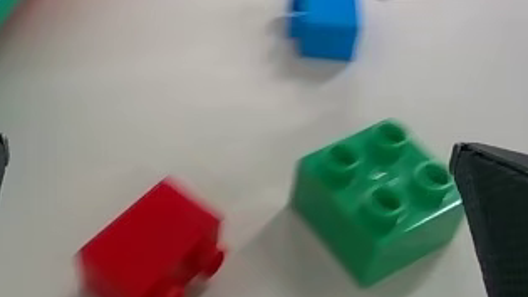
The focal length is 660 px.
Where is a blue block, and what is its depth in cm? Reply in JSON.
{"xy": [324, 20], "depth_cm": 22.2}
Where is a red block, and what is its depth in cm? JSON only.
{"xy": [138, 267], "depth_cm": 15.1}
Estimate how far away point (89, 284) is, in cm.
16.0
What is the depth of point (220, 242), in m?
0.17
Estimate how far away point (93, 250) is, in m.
0.15
